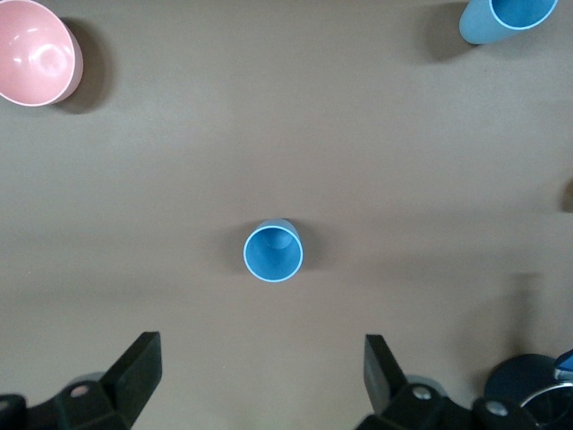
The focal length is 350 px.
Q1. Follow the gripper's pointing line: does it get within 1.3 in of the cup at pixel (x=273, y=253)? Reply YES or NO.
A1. NO.

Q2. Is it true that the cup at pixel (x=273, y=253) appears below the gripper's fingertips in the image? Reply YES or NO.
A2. NO.

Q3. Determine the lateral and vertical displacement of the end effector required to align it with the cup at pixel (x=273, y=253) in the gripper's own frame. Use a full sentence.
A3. The in-plane displacement from the gripper axis to the cup at pixel (x=273, y=253) amounts to 0.4 in to the left and 1.7 in down.

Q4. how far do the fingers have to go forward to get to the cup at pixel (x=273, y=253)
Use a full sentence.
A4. The cup at pixel (x=273, y=253) lies ahead of the gripper tips, along the gripper axis, by 15.0 in.

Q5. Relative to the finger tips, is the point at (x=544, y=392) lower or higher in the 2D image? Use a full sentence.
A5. In the 2D image, the point at (x=544, y=392) appears lower than the finger tips.

